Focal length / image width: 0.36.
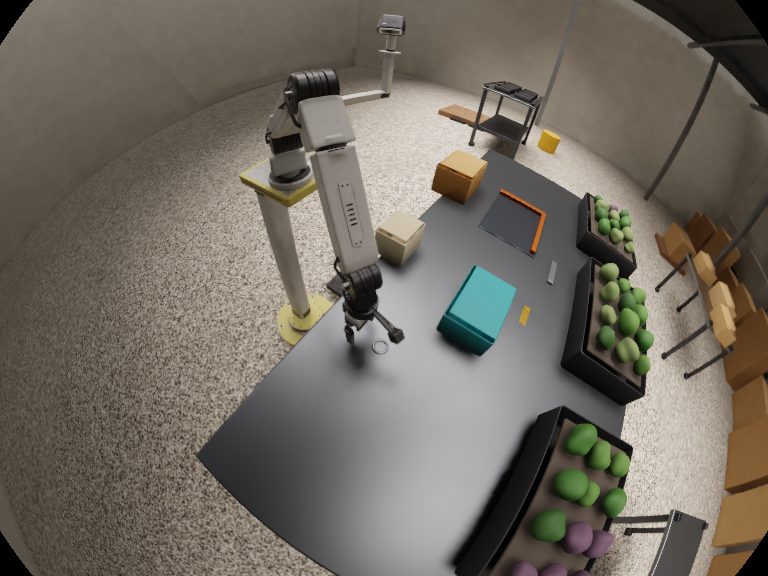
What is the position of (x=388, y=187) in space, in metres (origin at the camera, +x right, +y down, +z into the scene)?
(0.043, -0.956, 2.487)

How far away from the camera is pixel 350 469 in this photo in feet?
1.558

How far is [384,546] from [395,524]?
0.187 ft

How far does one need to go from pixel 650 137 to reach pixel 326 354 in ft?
26.441

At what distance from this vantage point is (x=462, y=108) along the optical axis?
4.274 meters

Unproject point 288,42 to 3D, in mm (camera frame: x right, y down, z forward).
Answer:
(-2398, -6165, 4611)

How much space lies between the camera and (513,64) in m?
4.619

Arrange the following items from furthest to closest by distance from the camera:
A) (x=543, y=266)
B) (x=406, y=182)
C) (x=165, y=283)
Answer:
(x=406, y=182)
(x=165, y=283)
(x=543, y=266)

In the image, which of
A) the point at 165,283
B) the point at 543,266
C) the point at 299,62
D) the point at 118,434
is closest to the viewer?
the point at 543,266

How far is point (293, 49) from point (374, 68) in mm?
2815

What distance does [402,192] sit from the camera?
8.064ft

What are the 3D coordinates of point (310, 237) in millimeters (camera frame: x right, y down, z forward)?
(-560, -385, 2011)

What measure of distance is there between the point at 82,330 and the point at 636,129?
9803mm

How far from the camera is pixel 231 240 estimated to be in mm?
1935

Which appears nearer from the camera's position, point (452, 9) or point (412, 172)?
point (412, 172)

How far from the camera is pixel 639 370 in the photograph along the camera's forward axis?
506mm

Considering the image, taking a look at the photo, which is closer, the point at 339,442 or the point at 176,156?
the point at 339,442

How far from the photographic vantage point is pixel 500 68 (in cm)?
488.6

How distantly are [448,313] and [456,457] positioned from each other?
36.8 cm

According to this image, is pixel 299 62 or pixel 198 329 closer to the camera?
pixel 198 329

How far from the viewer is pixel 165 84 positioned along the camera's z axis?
303.1 centimetres

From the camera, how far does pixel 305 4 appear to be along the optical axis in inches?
158.44

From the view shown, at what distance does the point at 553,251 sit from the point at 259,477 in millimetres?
1177
